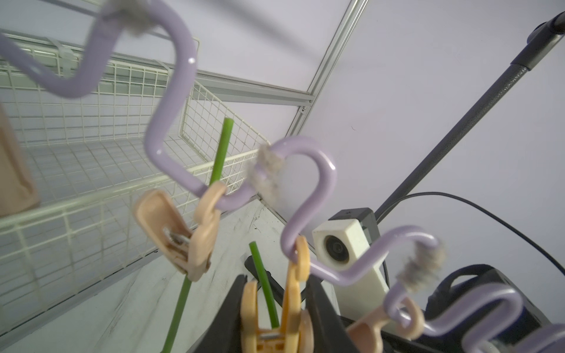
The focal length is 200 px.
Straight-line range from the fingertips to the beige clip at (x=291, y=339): 24 mm.
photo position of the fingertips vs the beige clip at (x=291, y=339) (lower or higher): Higher.
